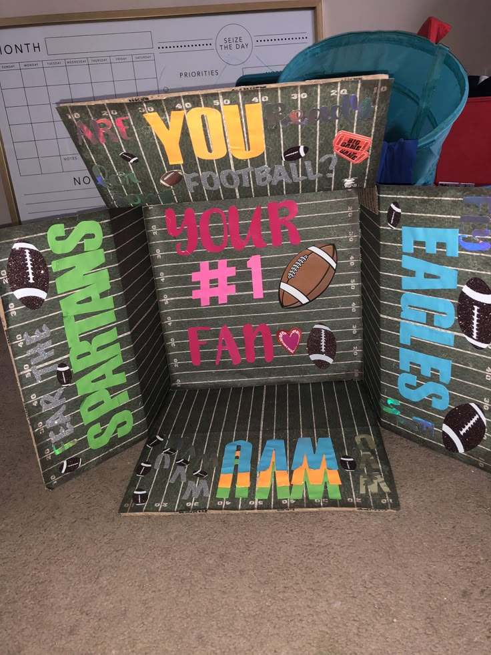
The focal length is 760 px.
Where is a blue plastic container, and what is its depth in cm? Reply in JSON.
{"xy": [411, 87], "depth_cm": 126.3}
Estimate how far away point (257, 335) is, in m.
1.485
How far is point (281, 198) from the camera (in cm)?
137.8
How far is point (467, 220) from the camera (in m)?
1.153
